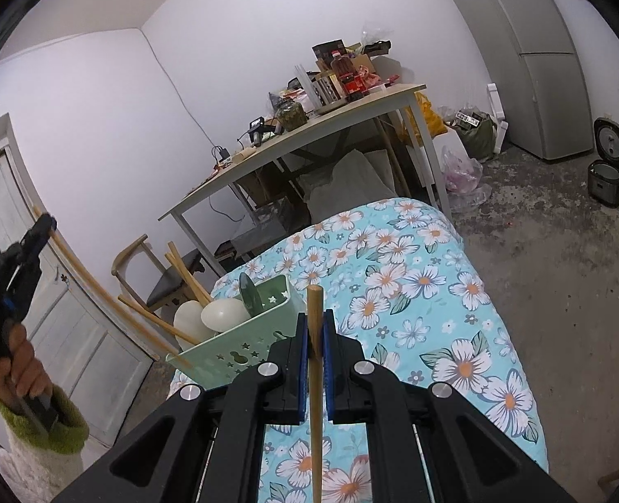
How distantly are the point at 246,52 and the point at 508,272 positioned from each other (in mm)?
2338

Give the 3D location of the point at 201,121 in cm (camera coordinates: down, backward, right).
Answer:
(-126.3, -205.0, -104.1)

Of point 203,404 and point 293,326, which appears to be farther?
point 293,326

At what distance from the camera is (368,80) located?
1.24 meters

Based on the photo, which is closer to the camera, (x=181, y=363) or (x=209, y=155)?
(x=181, y=363)

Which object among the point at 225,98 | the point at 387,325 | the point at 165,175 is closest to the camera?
the point at 387,325

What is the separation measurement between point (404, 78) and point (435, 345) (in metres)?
2.00

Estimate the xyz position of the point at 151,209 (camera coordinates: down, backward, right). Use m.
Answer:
(-0.306, -1.511, -1.113)

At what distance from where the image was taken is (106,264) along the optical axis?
1.13 m

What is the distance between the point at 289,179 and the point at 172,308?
1343 millimetres

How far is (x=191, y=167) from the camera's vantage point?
193.8 cm

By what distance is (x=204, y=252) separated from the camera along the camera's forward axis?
1.21 m

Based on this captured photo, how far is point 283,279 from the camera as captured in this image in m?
0.28

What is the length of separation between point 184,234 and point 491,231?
1946 millimetres

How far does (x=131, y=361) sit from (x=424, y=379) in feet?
6.01

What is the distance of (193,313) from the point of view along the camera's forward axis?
261 mm

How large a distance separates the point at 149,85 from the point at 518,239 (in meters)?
2.89

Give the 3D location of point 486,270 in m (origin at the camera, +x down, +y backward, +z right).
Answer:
(0.070, -0.837, 0.717)

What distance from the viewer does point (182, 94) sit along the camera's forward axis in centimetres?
188.5

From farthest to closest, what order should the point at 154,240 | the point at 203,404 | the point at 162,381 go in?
the point at 154,240, the point at 162,381, the point at 203,404

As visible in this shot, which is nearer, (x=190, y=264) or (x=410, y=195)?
(x=190, y=264)

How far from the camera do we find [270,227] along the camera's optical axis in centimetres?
119.1

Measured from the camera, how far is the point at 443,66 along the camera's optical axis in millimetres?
1354
